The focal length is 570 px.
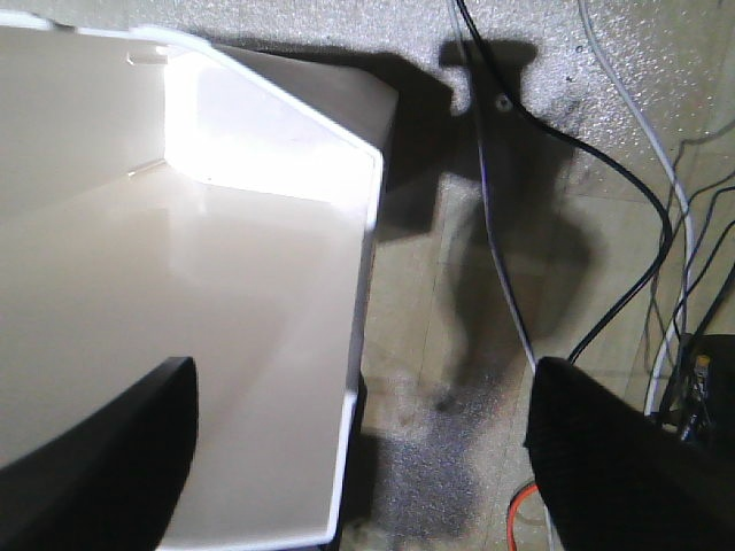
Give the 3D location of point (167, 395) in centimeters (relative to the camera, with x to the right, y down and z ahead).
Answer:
(-3.5, 2.4, 9.9)

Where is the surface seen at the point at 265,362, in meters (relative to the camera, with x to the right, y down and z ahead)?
(-0.063, 0.064, 0.344)

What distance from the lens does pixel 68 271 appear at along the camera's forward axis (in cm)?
39.3

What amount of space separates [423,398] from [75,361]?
1.599 ft

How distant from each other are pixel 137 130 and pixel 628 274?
55.3cm

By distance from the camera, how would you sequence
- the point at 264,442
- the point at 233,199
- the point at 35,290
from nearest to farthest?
the point at 264,442 → the point at 35,290 → the point at 233,199

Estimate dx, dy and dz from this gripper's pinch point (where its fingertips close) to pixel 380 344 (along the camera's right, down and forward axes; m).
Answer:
(0.013, 0.080, 0.582)

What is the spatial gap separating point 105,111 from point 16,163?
0.129 m

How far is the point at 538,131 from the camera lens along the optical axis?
60.6 centimetres

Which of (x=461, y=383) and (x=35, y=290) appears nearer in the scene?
(x=35, y=290)

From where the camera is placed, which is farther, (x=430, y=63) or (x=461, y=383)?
(x=461, y=383)

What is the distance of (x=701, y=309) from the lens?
25.74 inches

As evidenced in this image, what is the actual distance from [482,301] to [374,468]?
338 millimetres

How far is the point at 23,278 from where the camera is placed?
0.367 meters

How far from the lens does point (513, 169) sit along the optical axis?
2.032ft

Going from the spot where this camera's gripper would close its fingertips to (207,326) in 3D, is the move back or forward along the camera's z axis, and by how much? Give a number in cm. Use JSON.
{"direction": "forward", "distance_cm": 25.3}

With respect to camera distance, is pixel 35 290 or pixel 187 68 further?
pixel 187 68

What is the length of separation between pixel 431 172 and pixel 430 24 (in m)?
0.151

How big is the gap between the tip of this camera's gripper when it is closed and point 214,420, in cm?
21.6

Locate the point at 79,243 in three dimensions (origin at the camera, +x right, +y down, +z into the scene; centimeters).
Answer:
(-22.0, -0.9, 43.2)

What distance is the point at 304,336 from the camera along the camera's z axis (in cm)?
36.1

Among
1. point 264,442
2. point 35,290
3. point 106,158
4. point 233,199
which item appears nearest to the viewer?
point 264,442

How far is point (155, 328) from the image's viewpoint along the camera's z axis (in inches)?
14.22

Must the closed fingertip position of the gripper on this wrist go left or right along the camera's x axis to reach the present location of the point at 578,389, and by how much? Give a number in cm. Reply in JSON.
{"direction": "right", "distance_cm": 3.7}

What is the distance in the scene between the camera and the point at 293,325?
1.225 ft

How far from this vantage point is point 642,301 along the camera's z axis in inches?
25.85

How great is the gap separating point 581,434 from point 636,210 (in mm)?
590
